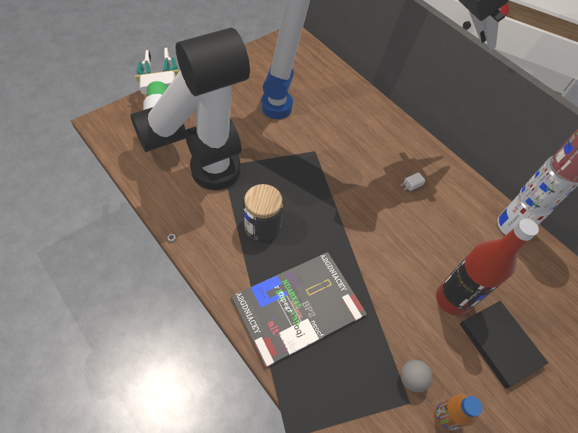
Q: Pick the nearer of the ball at (416, 376) and pixel (444, 16).
A: The ball at (416, 376)
Q: Tell me the distance from the camera to the bottle at (457, 412). I need it in centimeters.
A: ~73.9 centimetres
Q: How far does the jar at (262, 212) lie from the point of view of this shot, in centimeters?
A: ~89.2 centimetres
Q: What distance is the can at (545, 189) from the camera at, in centimeters?
A: ~88.5 centimetres
Q: What depth would a depth sensor at the camera report for pixel (274, 83), in centimeters?
A: ~108.1 centimetres
Q: Figure out the depth difference between pixel (418, 171) and the closer pixel (458, 302)
I need it in centimeters.
A: ~24.5 centimetres
